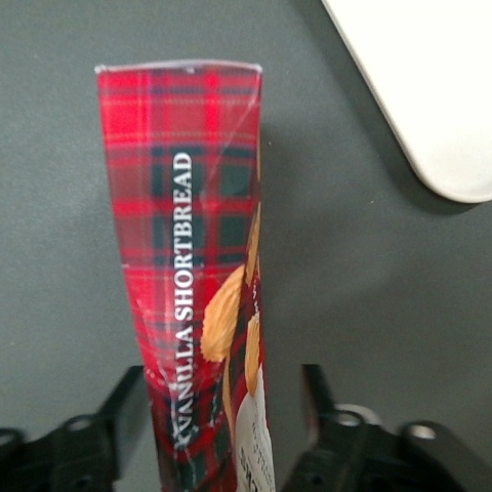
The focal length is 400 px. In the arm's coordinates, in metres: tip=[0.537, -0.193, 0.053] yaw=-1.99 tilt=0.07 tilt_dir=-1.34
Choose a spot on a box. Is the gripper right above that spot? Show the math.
Box: pixel (195, 267)
Going straight down, the gripper lands at: (221, 378)
Offset right in the picture ≈ -0.005 m
Offset up in the picture ≈ 0.057 m
Picture right, in the arm's axes = (cos(yaw), sin(yaw)) = (cos(-1.99), sin(-1.99)) = (-0.407, -0.913)
Picture up, in the arm's axes = (-sin(yaw), cos(yaw)) = (0.913, -0.407)
Move = offset right × picture right + offset up × picture up = -0.005 × (-0.407, -0.913) + 0.057 × (0.913, -0.407) = (0.054, -0.019) m
Goal = tip + move = (0.537, -0.193) + (0.054, -0.019) = (0.591, -0.212) m
Length of the move = √(0.054² + (-0.019)²) = 0.057 m
Lined up (within 0.02 m)? 0.057 ≥ 0.02, so no
